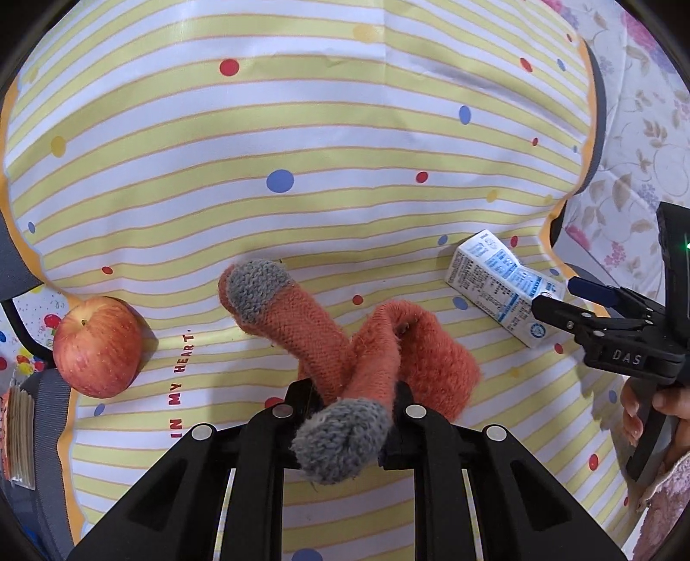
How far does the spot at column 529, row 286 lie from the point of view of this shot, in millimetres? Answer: Maybe 184 mm.
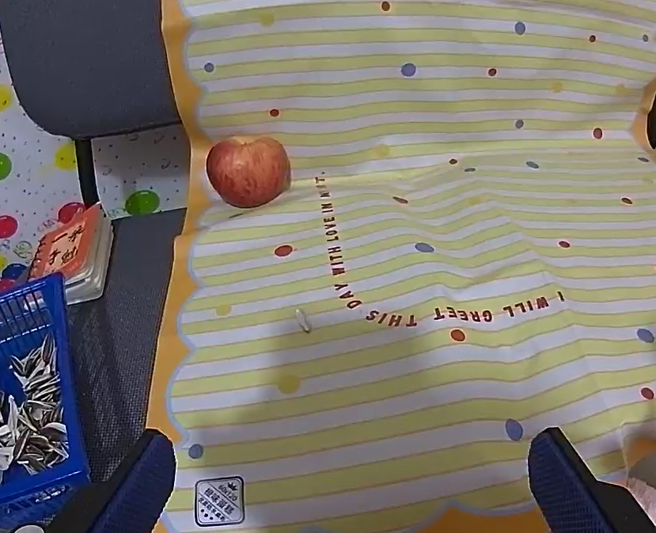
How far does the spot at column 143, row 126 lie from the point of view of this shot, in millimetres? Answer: Maybe 480 mm.
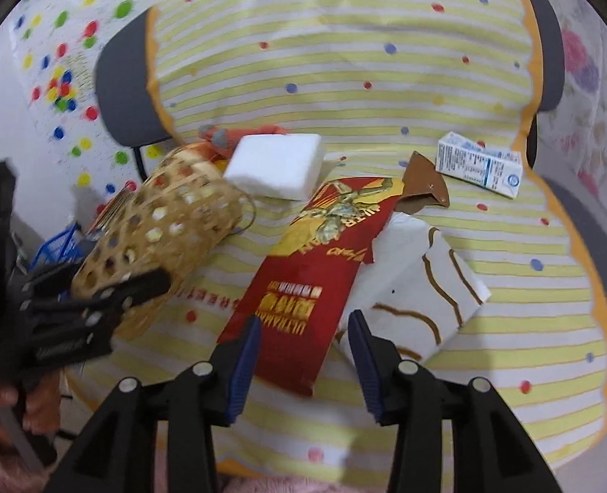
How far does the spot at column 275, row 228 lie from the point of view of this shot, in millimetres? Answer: Maybe 245 mm.
